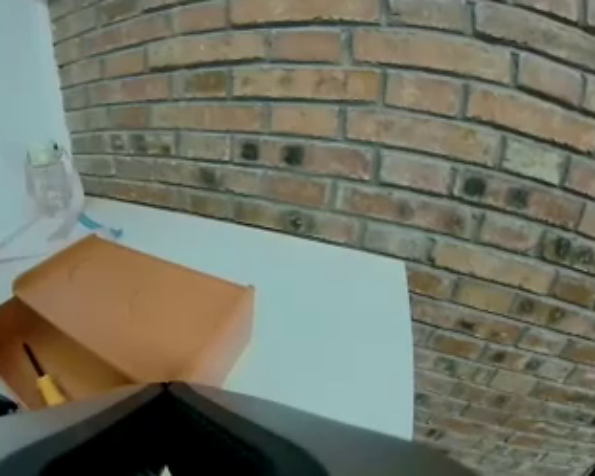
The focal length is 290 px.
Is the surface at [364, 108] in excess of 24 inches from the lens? no
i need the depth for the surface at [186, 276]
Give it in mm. about 292 millimetres
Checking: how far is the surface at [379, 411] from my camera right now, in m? about 0.277 metres
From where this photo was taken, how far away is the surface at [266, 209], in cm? about 54.9 centimetres
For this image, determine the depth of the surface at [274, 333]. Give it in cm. about 34.2 centimetres
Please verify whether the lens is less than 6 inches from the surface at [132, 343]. no
